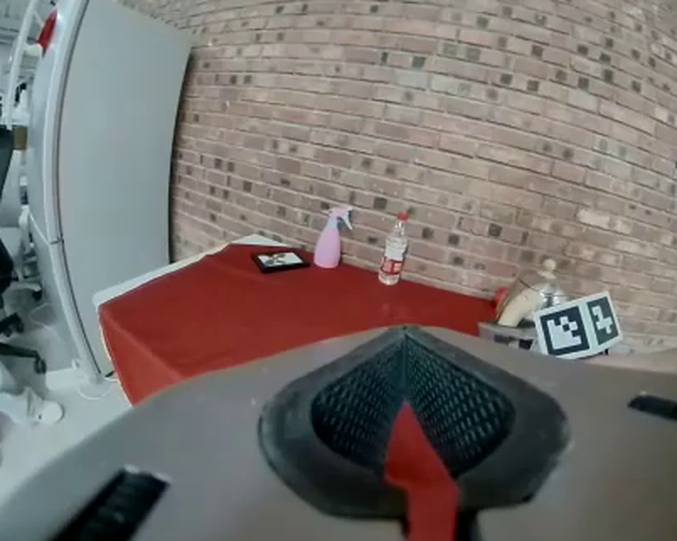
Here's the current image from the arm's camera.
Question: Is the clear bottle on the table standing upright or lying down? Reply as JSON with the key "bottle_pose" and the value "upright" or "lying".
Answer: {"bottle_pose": "upright"}

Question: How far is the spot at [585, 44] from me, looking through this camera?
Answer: 0.325 m

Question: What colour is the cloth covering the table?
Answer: Dark red

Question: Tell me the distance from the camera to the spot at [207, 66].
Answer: 0.830 m

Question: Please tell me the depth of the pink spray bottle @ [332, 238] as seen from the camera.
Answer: 0.792 m

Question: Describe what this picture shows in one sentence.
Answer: A table covered with a red cloth stands against a brick wall, holding a pink spray bottle, a clear bottle and a dark framed item, with part of a gripper in the foreground.

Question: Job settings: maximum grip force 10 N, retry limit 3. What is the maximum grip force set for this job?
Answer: The maximum grip force is 10 N.

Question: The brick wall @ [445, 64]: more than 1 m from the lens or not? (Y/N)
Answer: N

